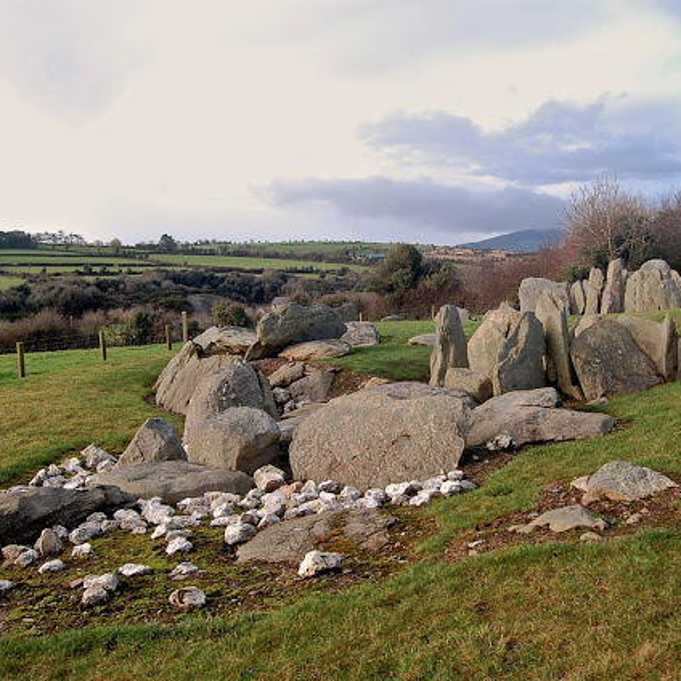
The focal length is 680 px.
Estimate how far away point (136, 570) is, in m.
8.195
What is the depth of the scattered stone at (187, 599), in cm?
723.4
